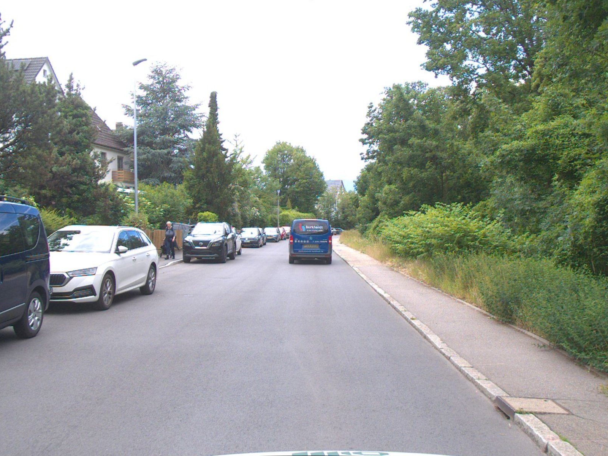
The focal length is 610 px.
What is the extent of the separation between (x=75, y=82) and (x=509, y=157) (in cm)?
1820

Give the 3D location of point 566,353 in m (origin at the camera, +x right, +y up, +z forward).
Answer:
(3.11, -1.42, 7.25)

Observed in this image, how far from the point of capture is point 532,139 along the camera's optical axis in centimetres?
1677

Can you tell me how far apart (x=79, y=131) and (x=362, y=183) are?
4716 cm

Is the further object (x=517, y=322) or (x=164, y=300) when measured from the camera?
(x=164, y=300)

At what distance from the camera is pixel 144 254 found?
13212mm

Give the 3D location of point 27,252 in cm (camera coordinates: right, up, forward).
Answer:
(-363, -31, 808)

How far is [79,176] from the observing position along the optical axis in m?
24.6

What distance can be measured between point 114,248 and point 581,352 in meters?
8.52

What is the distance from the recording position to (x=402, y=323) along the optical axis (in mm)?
10320

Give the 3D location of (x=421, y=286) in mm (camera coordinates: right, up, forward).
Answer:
(3024, -1428, 15718)

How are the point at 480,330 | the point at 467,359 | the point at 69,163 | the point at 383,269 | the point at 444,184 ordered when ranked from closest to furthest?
1. the point at 467,359
2. the point at 480,330
3. the point at 383,269
4. the point at 69,163
5. the point at 444,184

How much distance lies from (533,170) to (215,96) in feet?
183

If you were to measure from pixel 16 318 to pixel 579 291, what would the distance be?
24.1 feet

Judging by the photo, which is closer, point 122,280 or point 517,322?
point 517,322

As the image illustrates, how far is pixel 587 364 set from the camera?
679 centimetres

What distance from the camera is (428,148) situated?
35.0 m

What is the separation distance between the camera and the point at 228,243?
27113 millimetres

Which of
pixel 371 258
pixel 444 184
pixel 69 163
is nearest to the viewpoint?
pixel 69 163

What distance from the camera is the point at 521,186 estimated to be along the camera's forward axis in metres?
20.3

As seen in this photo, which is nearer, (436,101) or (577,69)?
(577,69)

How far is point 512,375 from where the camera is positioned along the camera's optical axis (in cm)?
639

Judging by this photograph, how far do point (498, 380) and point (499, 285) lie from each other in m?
3.45
